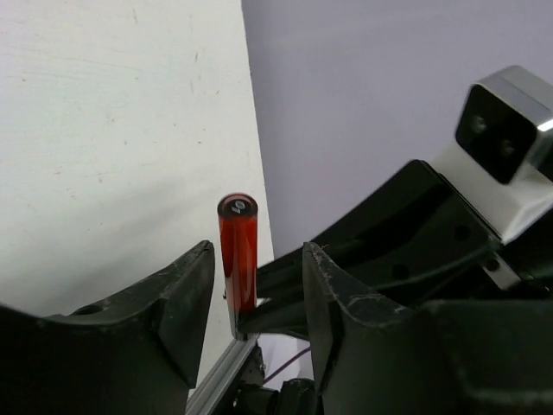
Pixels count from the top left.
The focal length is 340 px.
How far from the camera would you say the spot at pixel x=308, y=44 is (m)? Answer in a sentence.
Measured from the camera, the spot at pixel x=308, y=44 is 0.594m away.
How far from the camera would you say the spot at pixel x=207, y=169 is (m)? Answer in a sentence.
Measured from the camera, the spot at pixel x=207, y=169 is 0.464m away.
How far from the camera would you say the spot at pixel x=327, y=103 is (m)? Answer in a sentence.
Measured from the camera, the spot at pixel x=327, y=103 is 0.612m away.
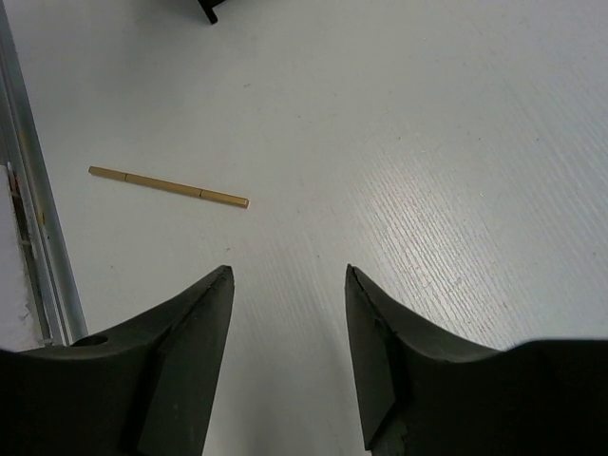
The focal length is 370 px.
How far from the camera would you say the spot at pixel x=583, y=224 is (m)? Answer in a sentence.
Measured from the camera, the spot at pixel x=583, y=224 is 0.250m away.
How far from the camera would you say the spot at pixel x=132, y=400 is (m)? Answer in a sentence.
Measured from the camera, the spot at pixel x=132, y=400 is 0.064m away.
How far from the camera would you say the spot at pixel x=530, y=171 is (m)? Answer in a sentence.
Measured from the camera, the spot at pixel x=530, y=171 is 0.264m away.
